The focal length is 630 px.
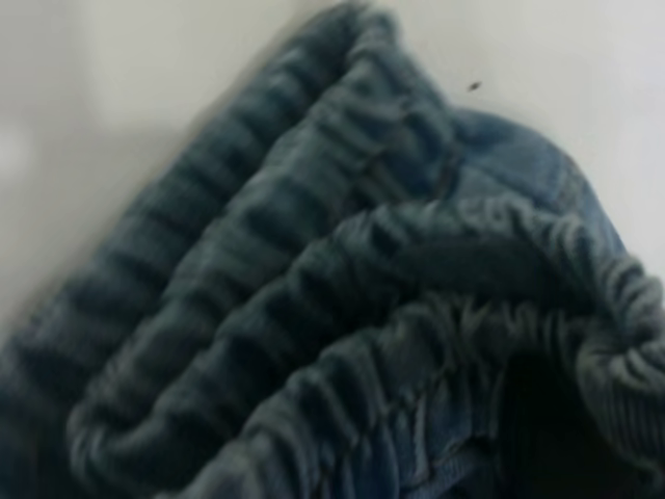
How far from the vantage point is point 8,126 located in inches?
6.86

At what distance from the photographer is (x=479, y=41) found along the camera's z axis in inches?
9.46

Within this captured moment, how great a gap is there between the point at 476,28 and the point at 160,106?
121mm

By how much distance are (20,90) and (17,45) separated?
0.012 metres

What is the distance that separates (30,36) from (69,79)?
1.4 centimetres

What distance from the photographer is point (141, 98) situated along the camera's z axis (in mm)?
192

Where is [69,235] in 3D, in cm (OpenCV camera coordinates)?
(-7.9, -0.6, 18.7)

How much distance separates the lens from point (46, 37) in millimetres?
176

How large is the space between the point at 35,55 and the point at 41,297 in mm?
68

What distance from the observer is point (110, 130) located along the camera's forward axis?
0.189 m

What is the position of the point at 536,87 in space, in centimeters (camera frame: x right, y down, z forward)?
(7.9, -6.8, 25.8)

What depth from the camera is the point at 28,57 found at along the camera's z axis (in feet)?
0.571

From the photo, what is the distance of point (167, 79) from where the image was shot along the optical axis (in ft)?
0.640

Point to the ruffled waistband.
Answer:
[312, 261]

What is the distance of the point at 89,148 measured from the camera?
0.612 ft
